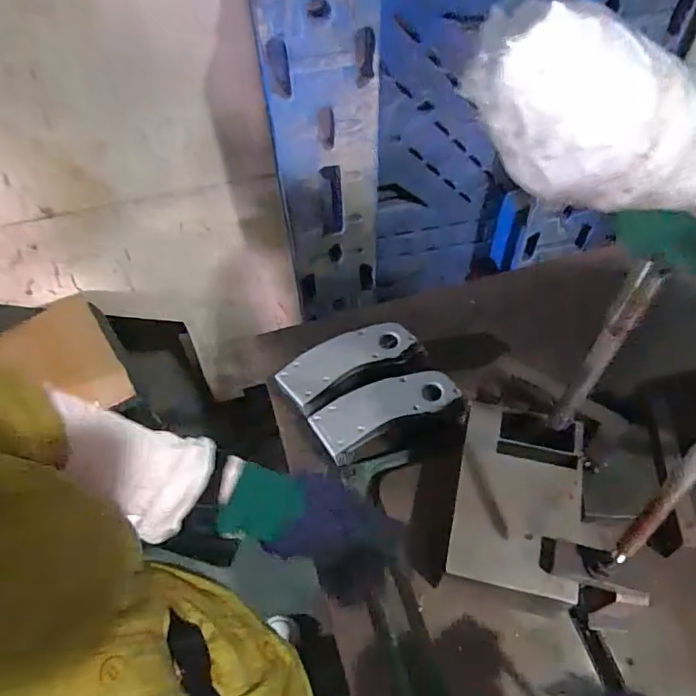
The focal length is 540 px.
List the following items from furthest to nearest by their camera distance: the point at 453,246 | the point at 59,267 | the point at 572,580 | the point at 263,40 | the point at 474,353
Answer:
the point at 453,246 > the point at 59,267 > the point at 474,353 > the point at 263,40 > the point at 572,580

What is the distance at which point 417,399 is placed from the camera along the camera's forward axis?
650 mm

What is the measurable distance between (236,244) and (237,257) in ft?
0.105

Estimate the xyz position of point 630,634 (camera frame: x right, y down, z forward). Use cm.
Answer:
(27.4, 27.8, 49.7)

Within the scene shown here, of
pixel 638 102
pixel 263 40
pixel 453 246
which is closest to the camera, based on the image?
pixel 638 102

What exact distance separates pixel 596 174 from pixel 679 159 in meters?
0.022

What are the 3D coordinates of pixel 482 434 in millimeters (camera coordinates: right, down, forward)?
(136, 88, 537)

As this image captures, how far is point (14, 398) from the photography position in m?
0.381

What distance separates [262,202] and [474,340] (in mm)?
494

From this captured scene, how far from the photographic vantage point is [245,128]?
0.917m

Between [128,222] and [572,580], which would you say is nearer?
[572,580]

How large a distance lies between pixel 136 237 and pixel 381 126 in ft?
1.623

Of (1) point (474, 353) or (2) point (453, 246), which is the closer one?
(1) point (474, 353)

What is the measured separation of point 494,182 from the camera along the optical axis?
3.399ft

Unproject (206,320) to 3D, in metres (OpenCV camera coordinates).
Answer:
(-0.311, -0.057, 1.219)

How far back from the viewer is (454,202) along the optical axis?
1065mm

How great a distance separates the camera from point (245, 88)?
86.4 cm

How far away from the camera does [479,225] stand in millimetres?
1114

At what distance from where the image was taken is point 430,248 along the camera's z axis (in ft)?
3.759

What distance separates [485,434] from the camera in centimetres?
53.8

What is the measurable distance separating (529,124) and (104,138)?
0.845 m

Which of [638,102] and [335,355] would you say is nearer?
[638,102]

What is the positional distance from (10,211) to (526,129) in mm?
966
